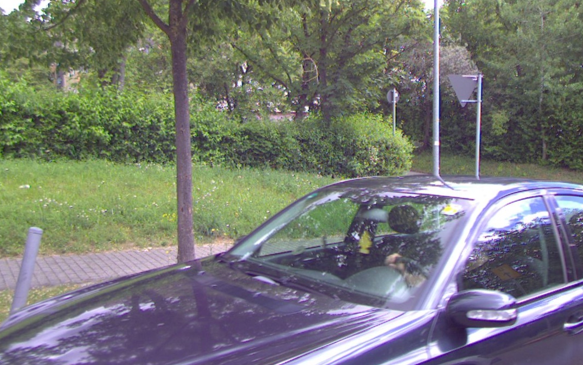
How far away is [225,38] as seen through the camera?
5.10m

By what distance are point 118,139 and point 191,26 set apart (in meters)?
6.64

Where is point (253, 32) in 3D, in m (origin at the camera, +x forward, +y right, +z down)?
(4.88, -0.35, -1.33)

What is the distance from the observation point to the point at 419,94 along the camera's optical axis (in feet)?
90.9

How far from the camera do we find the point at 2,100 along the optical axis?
31.2 feet

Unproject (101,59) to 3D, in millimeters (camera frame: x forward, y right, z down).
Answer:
(5628, -2043, -1268)

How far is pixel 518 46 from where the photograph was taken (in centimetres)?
2186

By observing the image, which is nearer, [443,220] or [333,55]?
[443,220]

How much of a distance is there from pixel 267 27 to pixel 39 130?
7.20 metres

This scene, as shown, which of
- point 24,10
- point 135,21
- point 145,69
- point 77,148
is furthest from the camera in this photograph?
point 145,69

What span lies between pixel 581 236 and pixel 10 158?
30.5ft

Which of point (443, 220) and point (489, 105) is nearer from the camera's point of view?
point (443, 220)

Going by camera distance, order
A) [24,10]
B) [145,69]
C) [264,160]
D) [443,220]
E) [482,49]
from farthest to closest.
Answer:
[482,49]
[145,69]
[264,160]
[24,10]
[443,220]

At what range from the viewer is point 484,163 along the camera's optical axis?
23408 mm

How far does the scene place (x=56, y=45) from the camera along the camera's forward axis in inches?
218

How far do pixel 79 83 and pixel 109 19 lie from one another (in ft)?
16.2

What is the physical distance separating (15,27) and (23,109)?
5.45 metres

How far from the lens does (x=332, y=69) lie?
549 inches

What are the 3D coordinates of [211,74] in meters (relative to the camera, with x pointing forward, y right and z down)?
(19.41, -2.96, -3.81)

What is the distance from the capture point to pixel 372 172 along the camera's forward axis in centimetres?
1538

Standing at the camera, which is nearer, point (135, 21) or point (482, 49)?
point (135, 21)

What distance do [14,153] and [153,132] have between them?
2.74 meters

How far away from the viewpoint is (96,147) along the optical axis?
10.9 m
